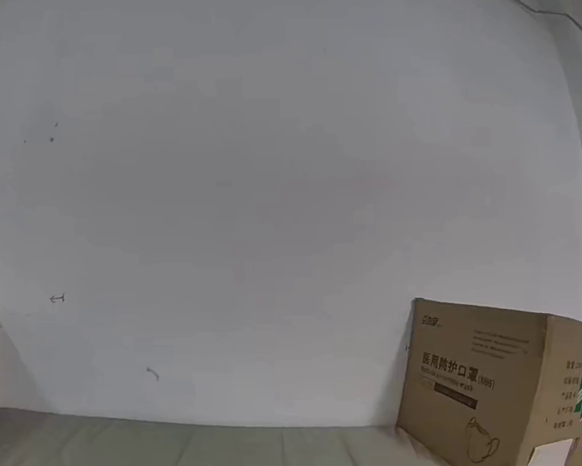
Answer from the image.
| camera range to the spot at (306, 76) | 129.7 cm |
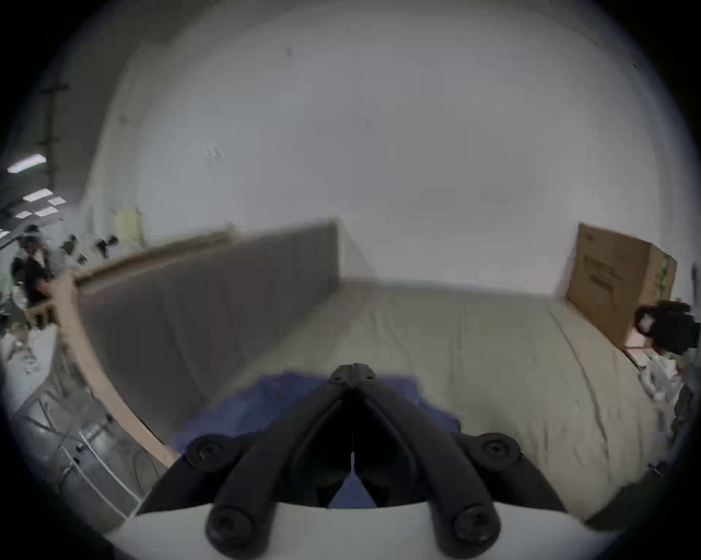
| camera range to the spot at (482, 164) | 83.4 cm |
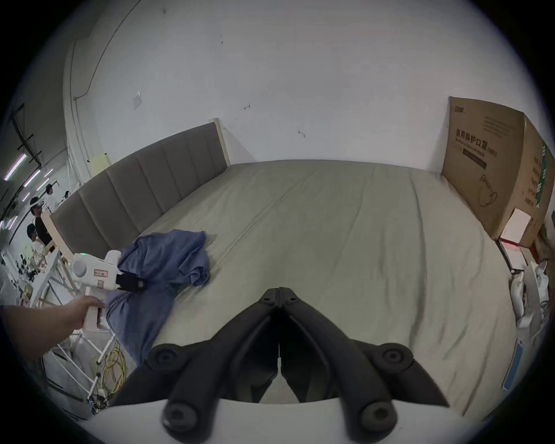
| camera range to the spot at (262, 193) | 67.5 cm |
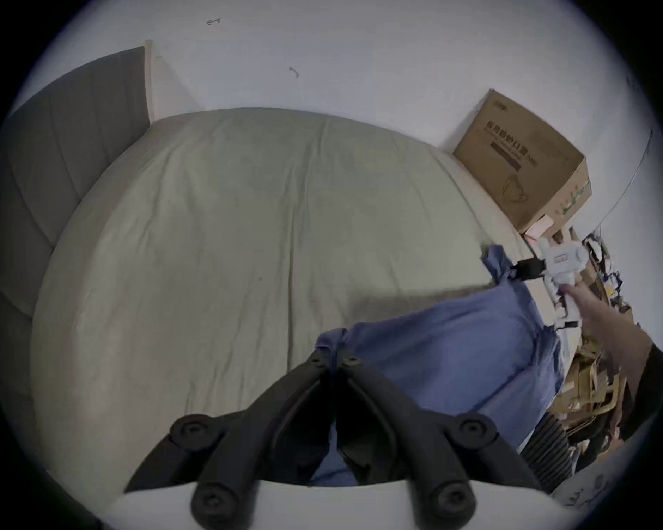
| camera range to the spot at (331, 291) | 24.8 cm |
